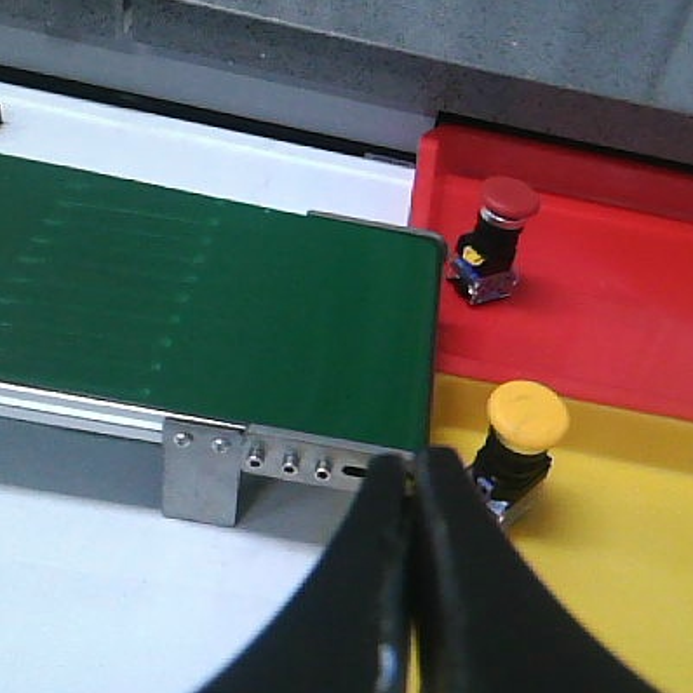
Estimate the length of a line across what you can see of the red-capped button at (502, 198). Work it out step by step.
Real size: about 3.4 cm
Edges: (483, 198), (538, 198)
Size in pixels = 538 - 483 = 55 px
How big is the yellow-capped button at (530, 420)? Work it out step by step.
Real size: about 3.6 cm
Edges: (511, 382), (545, 450)
Size in pixels = sqrt((545 - 511)^2 + (450 - 382)^2) = 76 px
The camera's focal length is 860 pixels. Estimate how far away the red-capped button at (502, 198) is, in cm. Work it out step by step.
Depth = focal length * real size / size in pixels = 860 * 3.4 / 55 = 53.2 cm
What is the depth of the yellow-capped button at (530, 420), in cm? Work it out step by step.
Depth = focal length * real size / size in pixels = 860 * 3.6 / 76 = 40.7 cm
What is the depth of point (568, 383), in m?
0.460
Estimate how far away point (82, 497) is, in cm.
39.5
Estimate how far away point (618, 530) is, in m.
0.433
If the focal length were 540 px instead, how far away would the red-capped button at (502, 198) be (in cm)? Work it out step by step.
Depth = focal length * real size / size in pixels = 540 * 3.4 / 55 = 33.4 cm
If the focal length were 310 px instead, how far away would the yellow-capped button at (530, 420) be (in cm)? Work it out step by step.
Depth = focal length * real size / size in pixels = 310 * 3.6 / 76 = 14.7 cm
